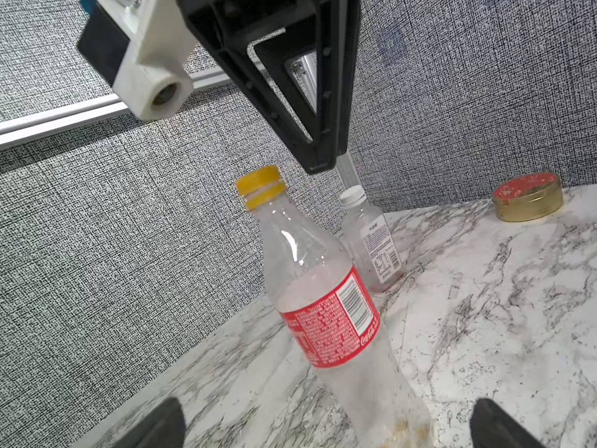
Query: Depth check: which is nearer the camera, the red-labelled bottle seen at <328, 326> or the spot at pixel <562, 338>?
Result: the red-labelled bottle seen at <328, 326>
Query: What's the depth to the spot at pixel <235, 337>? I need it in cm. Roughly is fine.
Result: 58cm
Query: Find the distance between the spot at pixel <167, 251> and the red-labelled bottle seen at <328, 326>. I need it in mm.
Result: 581mm
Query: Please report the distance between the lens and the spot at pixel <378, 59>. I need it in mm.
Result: 696mm
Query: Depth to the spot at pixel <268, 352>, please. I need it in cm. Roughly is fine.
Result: 48cm
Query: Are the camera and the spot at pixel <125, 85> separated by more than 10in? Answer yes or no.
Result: no
